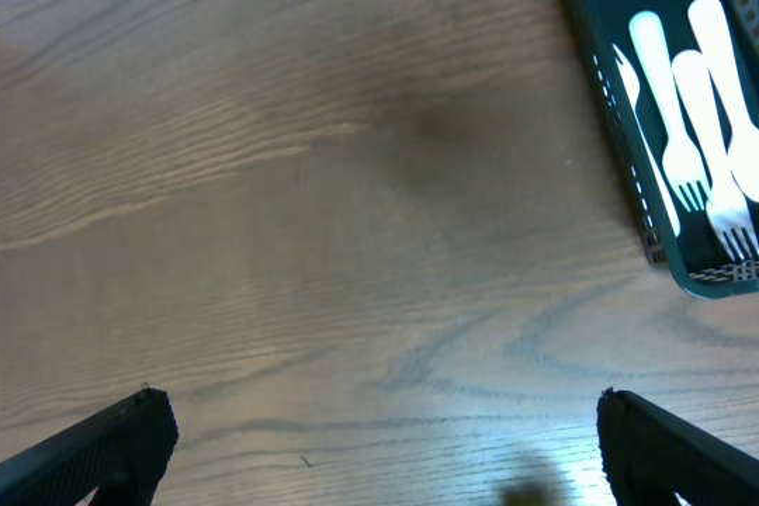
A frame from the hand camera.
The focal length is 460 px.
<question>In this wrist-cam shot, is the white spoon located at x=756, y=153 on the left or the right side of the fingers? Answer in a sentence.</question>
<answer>To bring the tool in line with the white spoon located at x=756, y=153, nudge it right.</answer>
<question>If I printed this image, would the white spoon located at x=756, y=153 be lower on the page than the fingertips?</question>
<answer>No.</answer>
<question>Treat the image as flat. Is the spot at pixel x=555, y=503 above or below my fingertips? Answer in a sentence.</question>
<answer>In the image, the spot at pixel x=555, y=503 is below the fingertips.</answer>
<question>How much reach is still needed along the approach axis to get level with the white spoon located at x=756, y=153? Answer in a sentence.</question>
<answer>Only counting the approach direction, the white spoon located at x=756, y=153 is forward of the fingertip plane by 0.251 metres.</answer>
